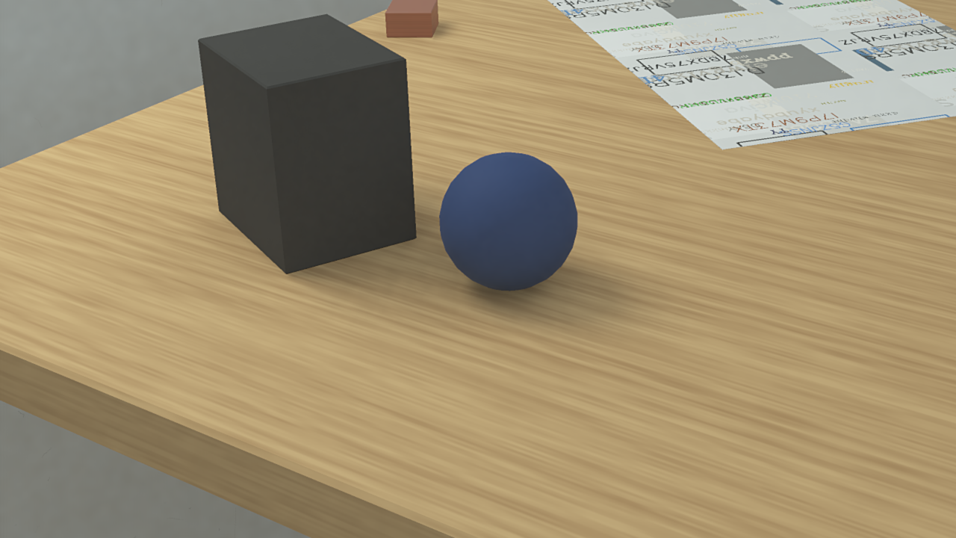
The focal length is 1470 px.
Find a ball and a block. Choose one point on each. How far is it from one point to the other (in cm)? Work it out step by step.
Ball: pixel (508, 221), depth ~ 57.7 cm
Block: pixel (411, 19), depth ~ 91.4 cm
Difference across the image ~ 14.6 cm
Depth difference = 91.4 - 57.7 = 33.7 cm
Distance = sqrt(difference across the image**2 + depth difference**2) = sqrt(14.6**2 + 33.7**2) = 36.7 cm
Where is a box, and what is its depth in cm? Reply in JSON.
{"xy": [310, 140], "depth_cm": 61.2}
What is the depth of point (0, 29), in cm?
103.3
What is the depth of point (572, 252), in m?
0.64
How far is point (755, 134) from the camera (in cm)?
75.7
